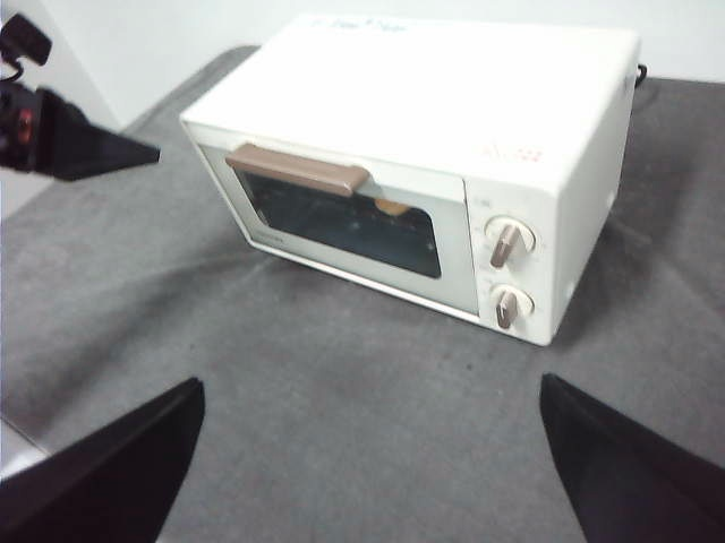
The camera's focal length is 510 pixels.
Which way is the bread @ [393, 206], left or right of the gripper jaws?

right

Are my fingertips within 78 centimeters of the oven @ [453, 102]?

yes

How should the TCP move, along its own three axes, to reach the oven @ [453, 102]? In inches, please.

right: 2.6 inches, up: 1.9 inches, forward: 12.8 inches

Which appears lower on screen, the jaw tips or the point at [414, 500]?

the point at [414, 500]

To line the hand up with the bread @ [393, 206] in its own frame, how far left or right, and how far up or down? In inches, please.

right: 0.7 inches, down: 1.3 inches

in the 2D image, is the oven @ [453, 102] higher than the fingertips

yes

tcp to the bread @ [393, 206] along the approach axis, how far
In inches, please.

12.3 inches

